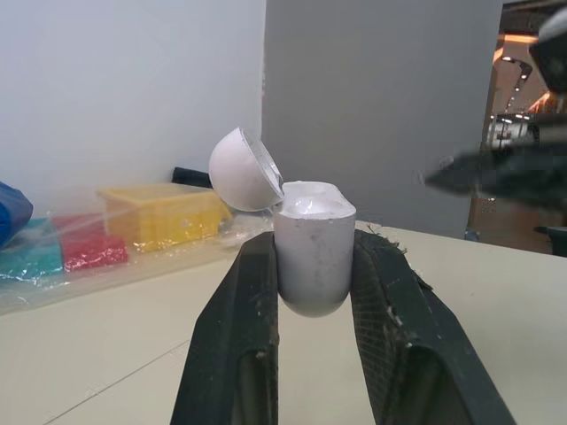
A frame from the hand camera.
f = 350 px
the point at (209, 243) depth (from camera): 45.1 cm
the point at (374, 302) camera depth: 6.9 cm
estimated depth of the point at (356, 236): 8.9 cm
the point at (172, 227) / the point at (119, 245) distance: 8.0 cm
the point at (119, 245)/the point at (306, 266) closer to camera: the point at (306, 266)
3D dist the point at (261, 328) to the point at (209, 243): 40.2 cm
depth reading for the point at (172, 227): 48.4 cm
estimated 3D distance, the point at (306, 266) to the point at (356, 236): 1.7 cm
